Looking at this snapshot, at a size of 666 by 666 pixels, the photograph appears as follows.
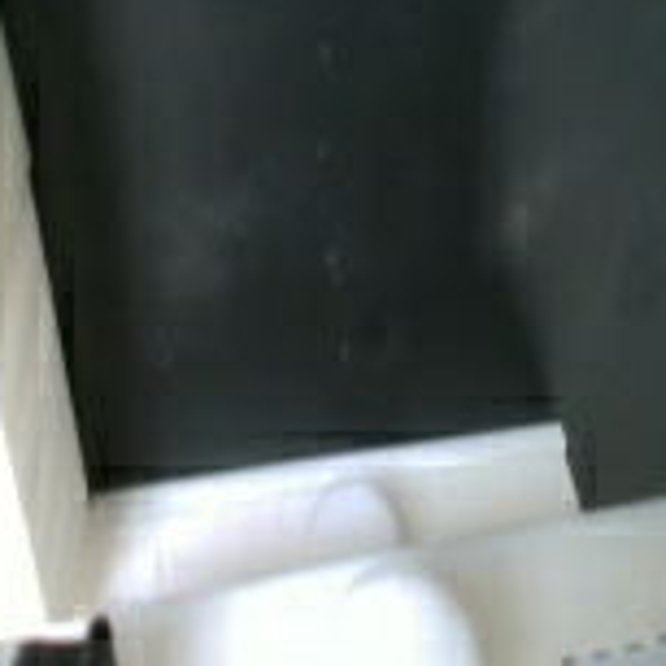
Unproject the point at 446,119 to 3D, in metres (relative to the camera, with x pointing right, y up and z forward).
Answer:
(0.022, 0.024, 0.134)

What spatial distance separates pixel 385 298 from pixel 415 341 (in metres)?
0.01

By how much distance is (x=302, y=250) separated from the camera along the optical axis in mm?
142

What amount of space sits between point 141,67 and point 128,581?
67 mm

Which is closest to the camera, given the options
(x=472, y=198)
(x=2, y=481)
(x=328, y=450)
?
(x=2, y=481)

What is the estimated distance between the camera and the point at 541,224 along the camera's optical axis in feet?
0.48

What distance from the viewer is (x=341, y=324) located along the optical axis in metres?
0.15

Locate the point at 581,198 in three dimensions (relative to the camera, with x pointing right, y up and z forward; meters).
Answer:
(0.053, 0.016, 0.145)

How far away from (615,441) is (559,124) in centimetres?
6.2

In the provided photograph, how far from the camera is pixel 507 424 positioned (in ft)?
0.55

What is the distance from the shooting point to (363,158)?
0.445 ft

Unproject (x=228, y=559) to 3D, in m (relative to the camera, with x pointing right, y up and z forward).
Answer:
(-0.024, -0.029, 0.157)

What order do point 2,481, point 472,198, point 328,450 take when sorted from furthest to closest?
point 328,450 > point 472,198 > point 2,481

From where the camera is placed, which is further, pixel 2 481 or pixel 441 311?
pixel 441 311

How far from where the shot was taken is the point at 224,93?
0.416ft

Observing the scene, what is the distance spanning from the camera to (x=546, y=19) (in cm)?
12.8

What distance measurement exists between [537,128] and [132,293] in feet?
0.28

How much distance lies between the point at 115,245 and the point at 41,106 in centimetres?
2.0

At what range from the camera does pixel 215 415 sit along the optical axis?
6.20 inches

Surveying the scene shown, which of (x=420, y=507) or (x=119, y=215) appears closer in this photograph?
(x=119, y=215)

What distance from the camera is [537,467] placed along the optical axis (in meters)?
0.17

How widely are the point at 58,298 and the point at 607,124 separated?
4.44 inches
